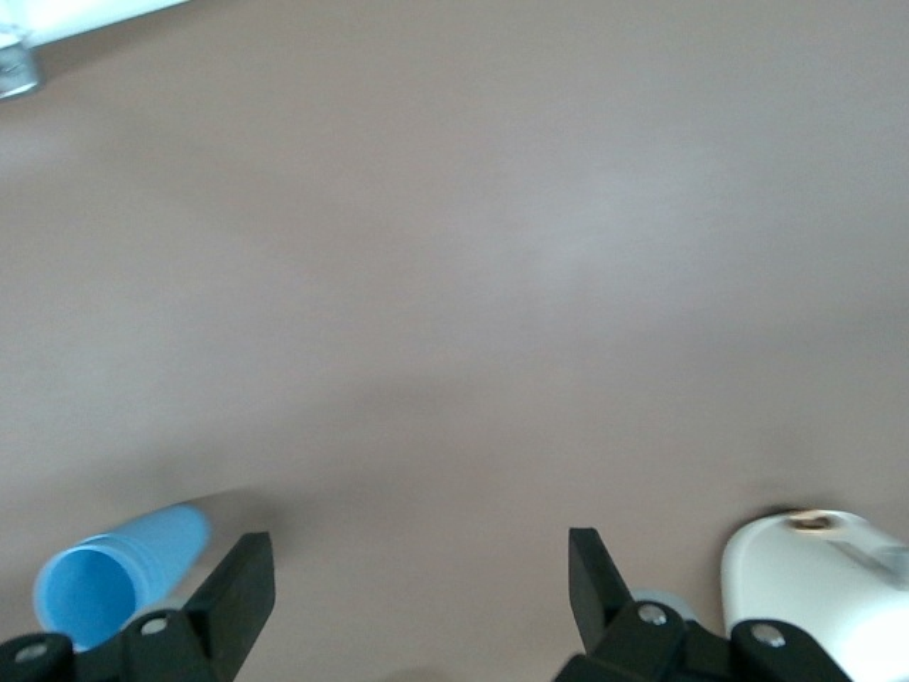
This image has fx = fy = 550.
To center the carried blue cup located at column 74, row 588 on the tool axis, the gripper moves 11.5 inches left and 6.6 inches down.
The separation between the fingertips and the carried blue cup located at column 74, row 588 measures 16.7 inches.
